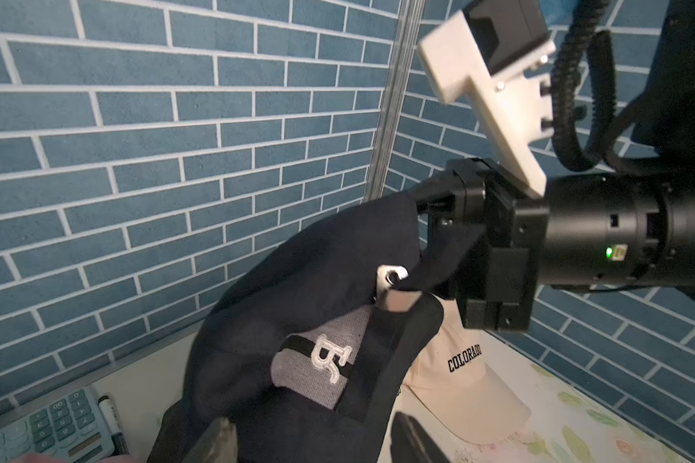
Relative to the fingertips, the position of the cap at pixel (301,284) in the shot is higher.
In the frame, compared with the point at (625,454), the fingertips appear higher.
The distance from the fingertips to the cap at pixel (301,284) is 81 mm.
